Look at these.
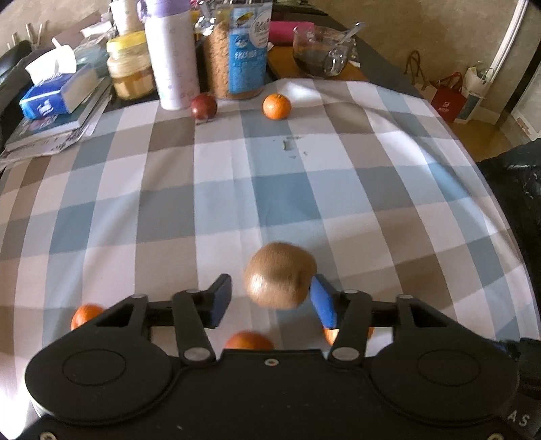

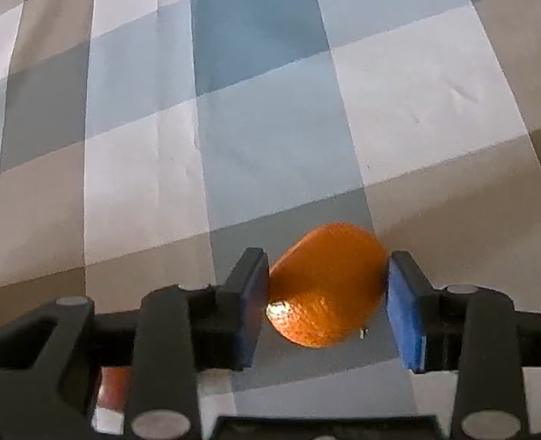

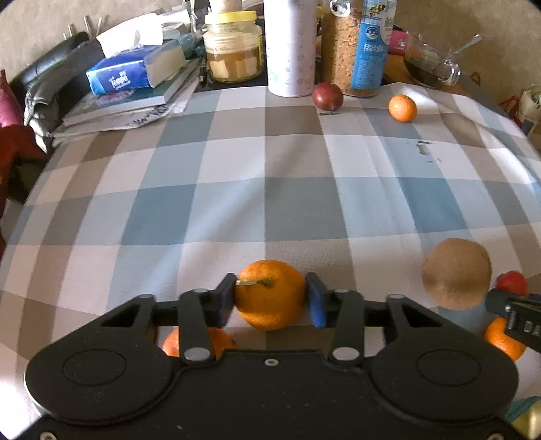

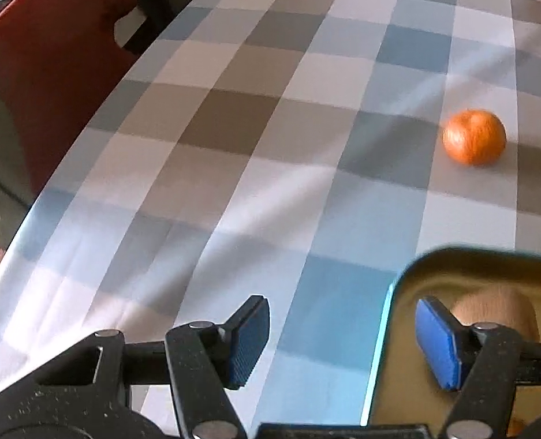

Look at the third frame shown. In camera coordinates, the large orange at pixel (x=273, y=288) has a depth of 124 millimetres.
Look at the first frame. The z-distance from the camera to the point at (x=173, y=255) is 224 millimetres.
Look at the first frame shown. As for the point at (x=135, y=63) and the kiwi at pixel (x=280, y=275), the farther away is the point at (x=135, y=63).
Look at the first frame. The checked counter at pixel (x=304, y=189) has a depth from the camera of 273 millimetres.
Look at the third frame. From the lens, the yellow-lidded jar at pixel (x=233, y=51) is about 296 millimetres away.
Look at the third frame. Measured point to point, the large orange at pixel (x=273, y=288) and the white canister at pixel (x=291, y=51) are 271 millimetres apart.
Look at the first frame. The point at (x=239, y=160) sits 288 millimetres from the camera.
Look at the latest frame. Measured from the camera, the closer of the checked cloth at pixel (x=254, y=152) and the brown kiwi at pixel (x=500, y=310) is the brown kiwi.
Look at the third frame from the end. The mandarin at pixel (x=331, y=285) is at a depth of 141 millimetres.
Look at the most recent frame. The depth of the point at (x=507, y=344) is 83 millimetres.
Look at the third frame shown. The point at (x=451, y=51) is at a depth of 236 millimetres.
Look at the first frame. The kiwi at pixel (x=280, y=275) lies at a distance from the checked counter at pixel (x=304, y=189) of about 124 millimetres.
